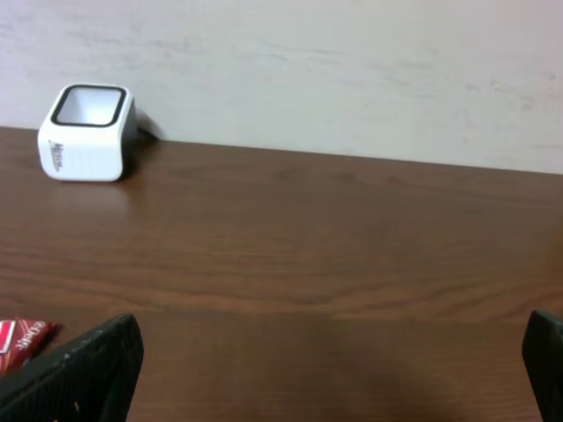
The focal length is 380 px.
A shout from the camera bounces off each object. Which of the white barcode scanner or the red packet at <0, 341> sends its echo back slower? the white barcode scanner
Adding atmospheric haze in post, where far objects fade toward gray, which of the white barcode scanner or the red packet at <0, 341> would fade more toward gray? the white barcode scanner
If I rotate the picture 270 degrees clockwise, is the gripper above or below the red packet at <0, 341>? above
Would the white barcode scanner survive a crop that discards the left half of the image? no
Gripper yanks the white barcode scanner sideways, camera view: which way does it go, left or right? right
